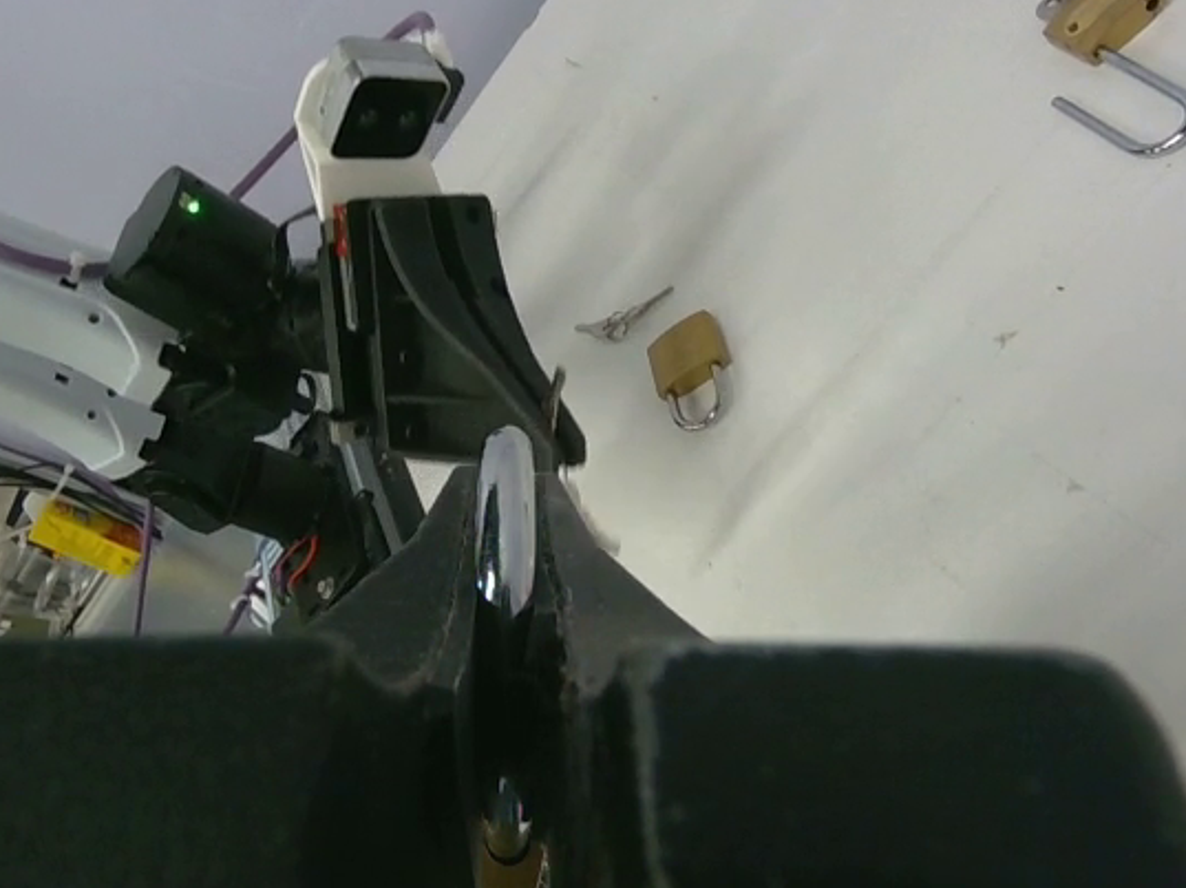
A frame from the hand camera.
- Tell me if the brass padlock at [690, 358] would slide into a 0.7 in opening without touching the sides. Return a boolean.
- false
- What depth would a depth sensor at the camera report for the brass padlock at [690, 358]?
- 16.0 in
